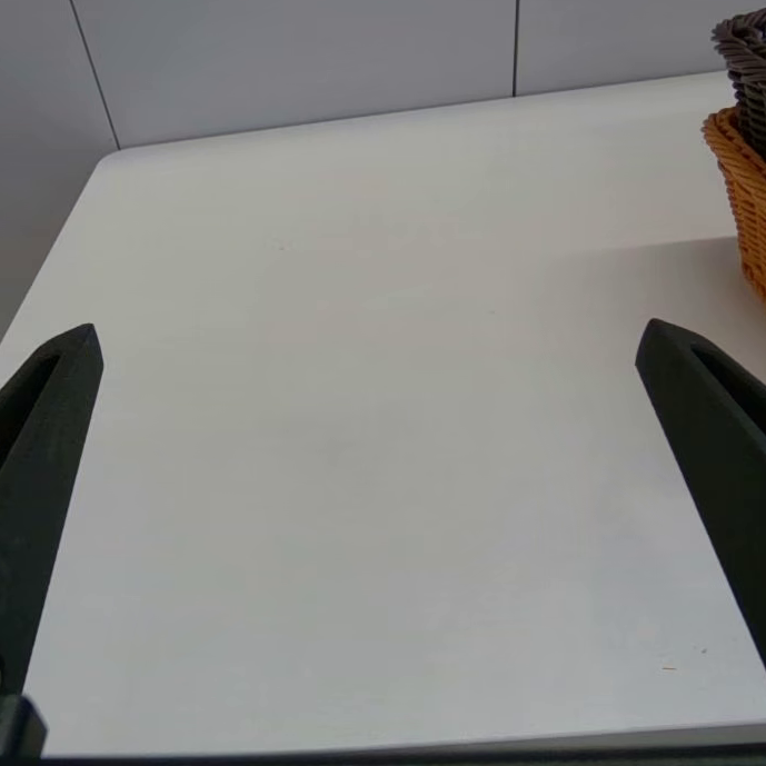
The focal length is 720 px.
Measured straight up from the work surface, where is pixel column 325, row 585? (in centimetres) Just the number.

0.0

